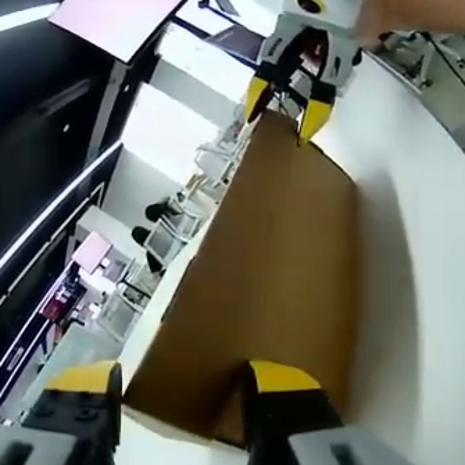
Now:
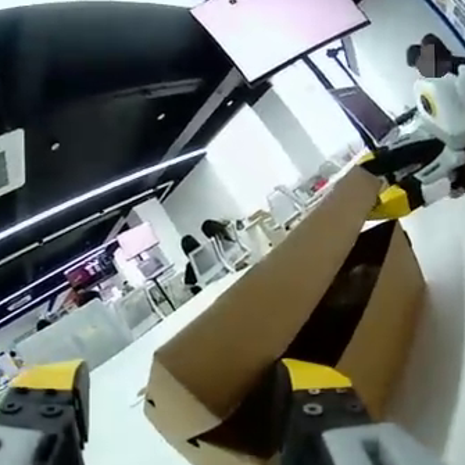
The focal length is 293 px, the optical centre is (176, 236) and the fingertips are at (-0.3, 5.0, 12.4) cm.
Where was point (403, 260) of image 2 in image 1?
[326, 174]
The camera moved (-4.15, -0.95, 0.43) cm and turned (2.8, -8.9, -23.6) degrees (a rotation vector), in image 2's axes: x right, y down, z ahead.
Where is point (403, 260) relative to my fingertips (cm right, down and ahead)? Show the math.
Same point in image 1: (326, 174)
Lens distortion: too large to triangulate
Estimated depth ≈ 23.3 cm
Right of the camera ≈ 23.2 cm
Down from the camera ≈ 2.5 cm
From the fingertips = (right, down, depth) − fingertips = (23.2, 2.5, 23.3) − (-0.3, 5.0, 12.4) = (23.5, -2.5, 10.9) cm
Between the fingers? no
